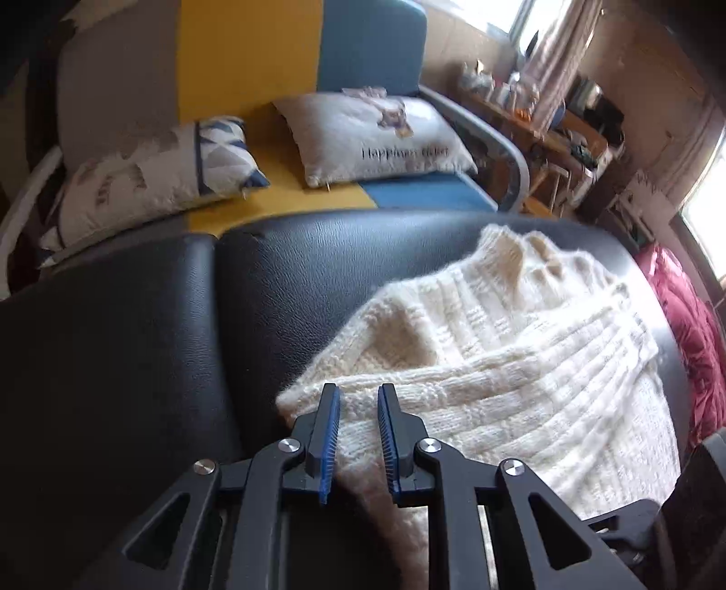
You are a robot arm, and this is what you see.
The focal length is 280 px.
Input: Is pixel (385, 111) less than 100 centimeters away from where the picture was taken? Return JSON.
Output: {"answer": true}
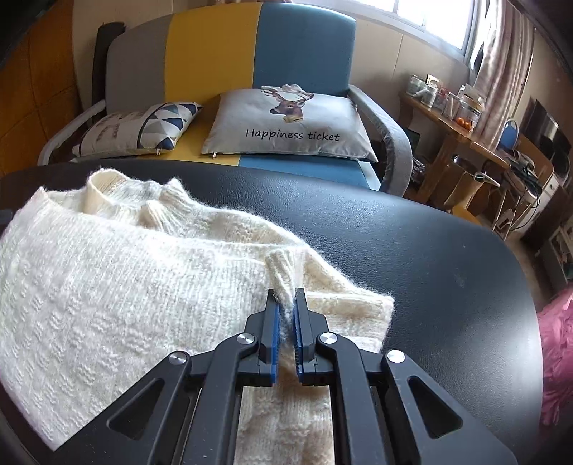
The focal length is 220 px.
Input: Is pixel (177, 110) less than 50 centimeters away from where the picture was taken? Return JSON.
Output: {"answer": false}
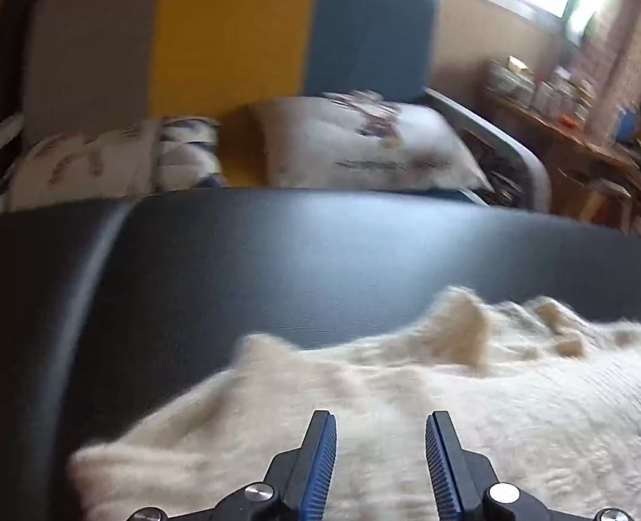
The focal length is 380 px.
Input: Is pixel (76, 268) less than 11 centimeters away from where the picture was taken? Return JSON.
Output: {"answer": false}
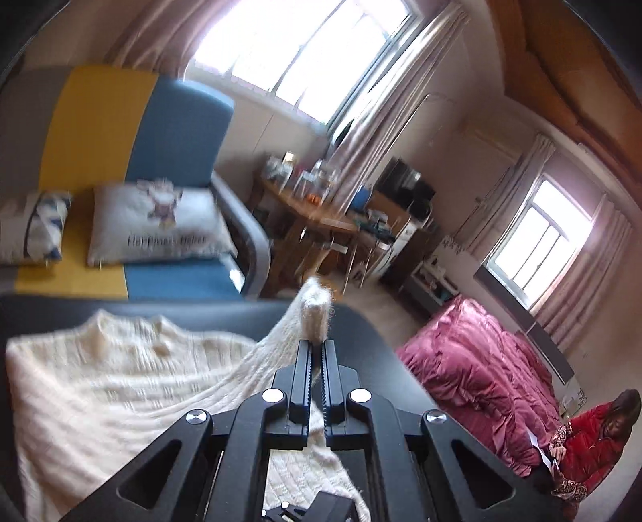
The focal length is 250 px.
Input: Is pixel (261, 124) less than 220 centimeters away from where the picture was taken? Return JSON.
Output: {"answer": true}
